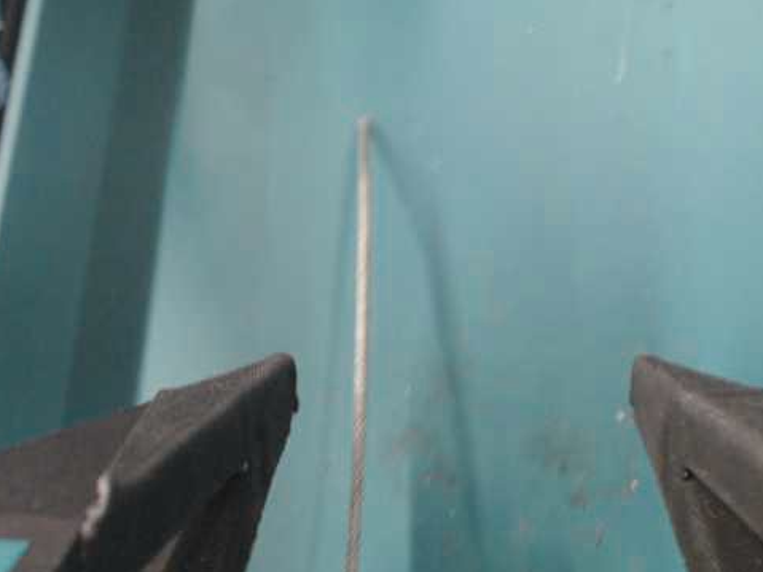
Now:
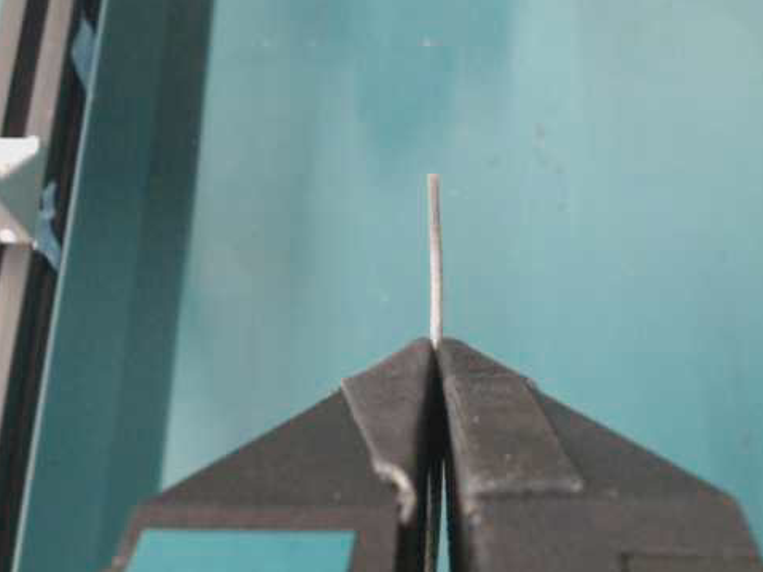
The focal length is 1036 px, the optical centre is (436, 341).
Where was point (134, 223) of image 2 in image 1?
[110, 69]
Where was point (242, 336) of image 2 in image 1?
[249, 218]
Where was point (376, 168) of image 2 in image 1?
[426, 3]
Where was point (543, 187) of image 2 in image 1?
[644, 33]
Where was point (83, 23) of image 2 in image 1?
out of view
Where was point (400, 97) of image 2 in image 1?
out of view
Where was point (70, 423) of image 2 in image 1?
[23, 325]
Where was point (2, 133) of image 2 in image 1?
out of view
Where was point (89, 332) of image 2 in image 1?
[50, 207]
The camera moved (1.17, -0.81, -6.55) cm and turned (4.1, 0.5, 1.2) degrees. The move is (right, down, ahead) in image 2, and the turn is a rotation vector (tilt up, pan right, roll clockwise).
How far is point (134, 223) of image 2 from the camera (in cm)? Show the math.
In image 1: (110, 69)
Lens distortion: small
Corrected for the turn = (110, 69) rotated by (-4.1, -0.5, -1.2) degrees = (100, 153)
Shift in y = 153 - 223 = -70 px
Pixels from centre = 153 - 341 = -188 px
Depth = (focal length * move down - pixels from centre * move ahead) / shift = (1036 * (-0.81) - (-188) * (-6.55)) / (-70) = (-839.16 - 1231.4) / (-70) = -2070.56 / (-70) = 29.6 cm
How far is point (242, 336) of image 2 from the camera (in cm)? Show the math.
In image 1: (249, 218)
Lens distortion: small
Corrected for the turn = (249, 218) rotated by (-4.1, -0.5, -1.2) degrees = (239, 297)
Shift in y = 297 - 336 = -39 px
Pixels from centre = 297 - 341 = -44 px
Depth = (focal length * move down - pixels from centre * move ahead) / shift = (1036 * (-0.81) - (-44) * (-6.55)) / (-39) = (-839.16 - 288.2) / (-39) = -1127.36 / (-39) = 28.9 cm
